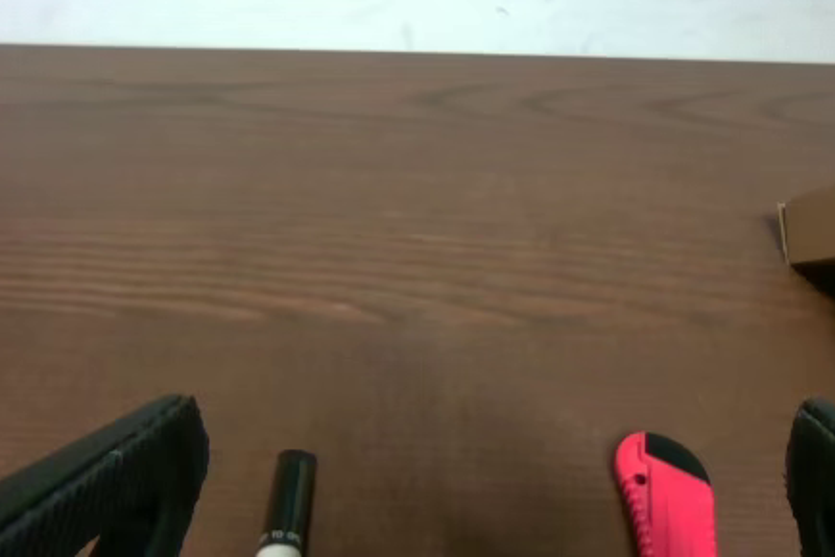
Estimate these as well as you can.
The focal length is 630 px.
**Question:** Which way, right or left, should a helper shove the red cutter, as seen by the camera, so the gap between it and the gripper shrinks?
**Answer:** Left

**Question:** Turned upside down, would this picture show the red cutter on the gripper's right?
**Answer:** No

